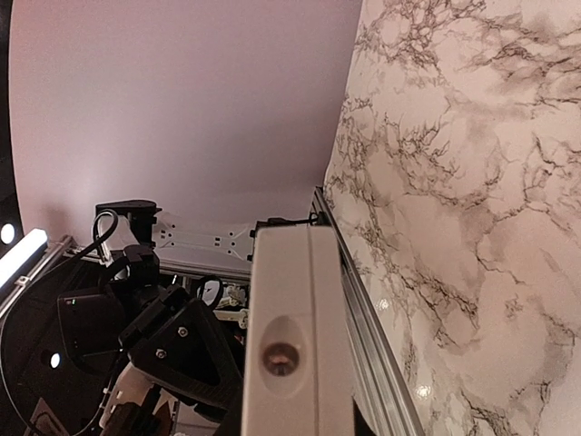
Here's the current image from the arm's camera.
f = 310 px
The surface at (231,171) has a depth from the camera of 29.4 in.
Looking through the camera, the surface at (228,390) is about 5.8 in away.
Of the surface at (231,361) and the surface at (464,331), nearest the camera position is the surface at (231,361).
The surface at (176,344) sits 7.3 in from the camera.
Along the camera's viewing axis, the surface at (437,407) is 8.3 in out.
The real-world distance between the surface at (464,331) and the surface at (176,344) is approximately 8.3 in.
